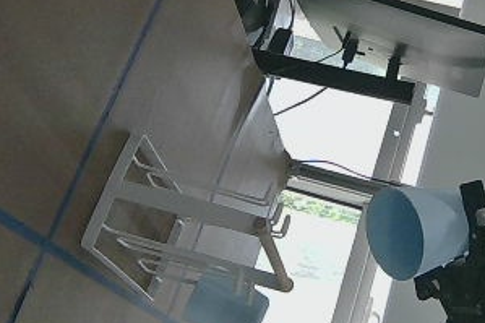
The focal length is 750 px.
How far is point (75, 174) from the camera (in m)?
0.712
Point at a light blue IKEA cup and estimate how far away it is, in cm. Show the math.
Position in the image: (419, 228)
Edge pixels: (369, 241), (468, 216)
Size in pixels = sqrt((468 - 369)^2 + (241 - 216)^2) = 102 px
Physical size: about 9.2 cm
Distance from the camera = focal length * physical size / size in pixels = 750 * 9.2 / 102 = 67.6 cm
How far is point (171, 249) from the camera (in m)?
0.812
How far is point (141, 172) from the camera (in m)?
0.850
